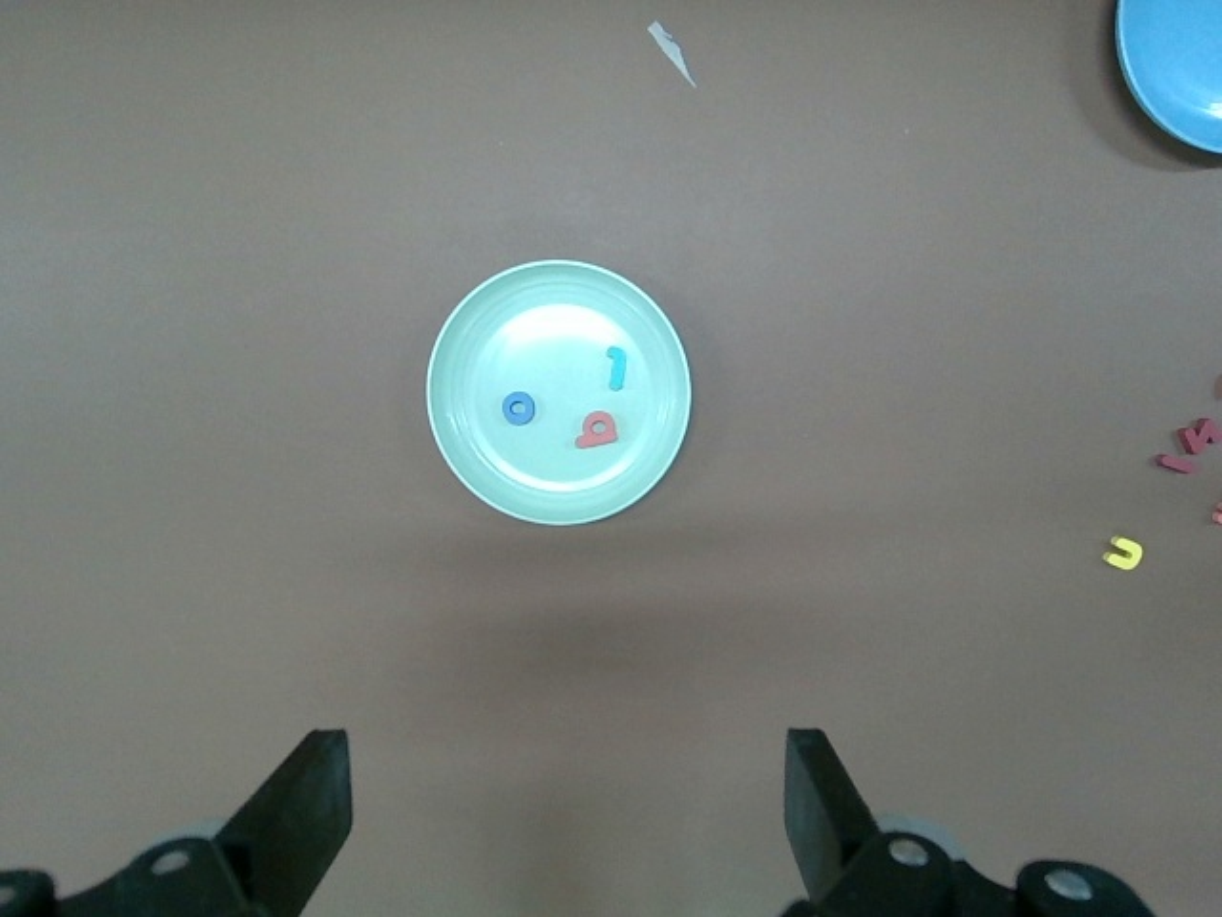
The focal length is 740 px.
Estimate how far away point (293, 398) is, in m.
0.582
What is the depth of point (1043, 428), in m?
0.579
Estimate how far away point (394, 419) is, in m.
0.584
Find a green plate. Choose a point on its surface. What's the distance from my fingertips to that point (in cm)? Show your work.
Where the fingertips would meet: at (570, 746), depth: about 16.4 cm
Green plate: at (545, 325), depth: about 56.7 cm
Forward = object depth - fingertip depth = 56.7 - 16.4 = 40.3 cm
Right of the fingertips: about -4.5 cm
Down from the fingertips: about -17.0 cm
Straight-line distance = sqrt(forward^2 + right^2 + down^2) = sqrt(40.3^2 + (-4.5)^2 + (-17.0)^2) = 44.0 cm
